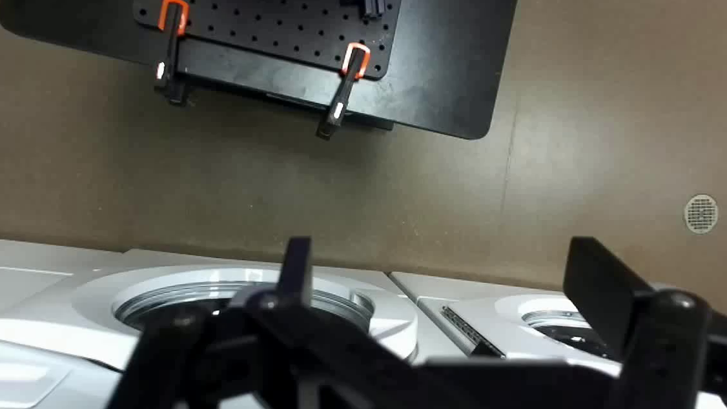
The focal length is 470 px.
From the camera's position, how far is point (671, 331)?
10.0cm

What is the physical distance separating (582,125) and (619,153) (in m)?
0.150

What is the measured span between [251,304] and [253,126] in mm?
1290

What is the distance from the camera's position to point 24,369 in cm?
50.1

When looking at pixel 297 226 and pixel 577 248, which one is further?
pixel 297 226

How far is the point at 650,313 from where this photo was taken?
0.113m

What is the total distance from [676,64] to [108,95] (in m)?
1.660

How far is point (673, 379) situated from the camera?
85 millimetres

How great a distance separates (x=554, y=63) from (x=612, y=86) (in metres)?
0.194

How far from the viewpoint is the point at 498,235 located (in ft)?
4.645

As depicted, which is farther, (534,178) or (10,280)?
(534,178)

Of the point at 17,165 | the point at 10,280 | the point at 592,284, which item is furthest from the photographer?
the point at 17,165

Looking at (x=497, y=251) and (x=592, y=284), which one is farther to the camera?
(x=497, y=251)

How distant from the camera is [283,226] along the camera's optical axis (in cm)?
137.2

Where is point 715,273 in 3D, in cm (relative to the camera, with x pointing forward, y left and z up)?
(154.6, -111.5, -22.0)

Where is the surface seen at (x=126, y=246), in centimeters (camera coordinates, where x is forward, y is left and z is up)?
(132.1, 67.2, -11.9)

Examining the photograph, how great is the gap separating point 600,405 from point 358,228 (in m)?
1.267

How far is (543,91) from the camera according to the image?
4.575 ft

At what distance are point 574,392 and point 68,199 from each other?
147.3cm

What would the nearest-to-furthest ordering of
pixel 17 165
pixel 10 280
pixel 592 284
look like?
1. pixel 592 284
2. pixel 10 280
3. pixel 17 165

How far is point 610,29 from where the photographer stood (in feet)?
4.624

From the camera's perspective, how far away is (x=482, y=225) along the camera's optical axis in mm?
1406

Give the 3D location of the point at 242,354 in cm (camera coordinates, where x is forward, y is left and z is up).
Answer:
(11.2, 2.9, -3.6)
